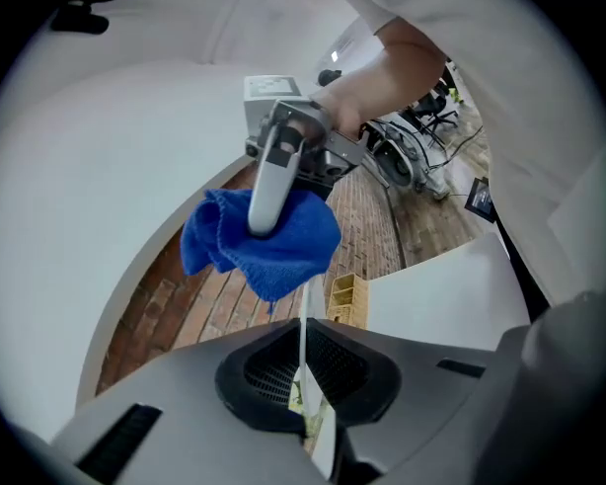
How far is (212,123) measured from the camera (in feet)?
1.58

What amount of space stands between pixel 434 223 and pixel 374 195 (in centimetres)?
70.6

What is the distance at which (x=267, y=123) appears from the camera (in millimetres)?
129

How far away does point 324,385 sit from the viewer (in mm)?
75

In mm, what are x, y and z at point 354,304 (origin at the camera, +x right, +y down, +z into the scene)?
(176, 211, 472)

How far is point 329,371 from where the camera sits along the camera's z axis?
7.4 cm

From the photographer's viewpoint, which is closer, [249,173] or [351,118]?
[351,118]

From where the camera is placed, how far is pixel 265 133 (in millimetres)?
140

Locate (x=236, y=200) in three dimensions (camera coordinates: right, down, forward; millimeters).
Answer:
(-54, -35, 114)

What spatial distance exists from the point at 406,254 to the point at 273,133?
5.206ft

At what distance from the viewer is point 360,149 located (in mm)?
157

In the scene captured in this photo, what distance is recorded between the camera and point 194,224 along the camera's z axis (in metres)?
0.10

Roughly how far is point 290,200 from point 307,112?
0.285ft

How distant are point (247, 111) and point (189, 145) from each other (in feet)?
1.50

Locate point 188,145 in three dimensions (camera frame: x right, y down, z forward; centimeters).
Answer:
(-38.0, -32.5, 37.6)

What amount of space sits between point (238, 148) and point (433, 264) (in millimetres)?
793

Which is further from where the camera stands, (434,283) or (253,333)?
(434,283)

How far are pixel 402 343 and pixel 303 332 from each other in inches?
2.57

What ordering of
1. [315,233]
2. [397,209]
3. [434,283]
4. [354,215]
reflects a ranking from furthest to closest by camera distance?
[397,209] → [354,215] → [434,283] → [315,233]

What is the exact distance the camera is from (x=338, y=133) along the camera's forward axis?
5.82 inches

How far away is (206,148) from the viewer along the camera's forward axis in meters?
0.41

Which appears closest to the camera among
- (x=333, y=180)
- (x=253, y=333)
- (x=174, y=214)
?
(x=253, y=333)

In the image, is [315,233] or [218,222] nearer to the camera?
[218,222]
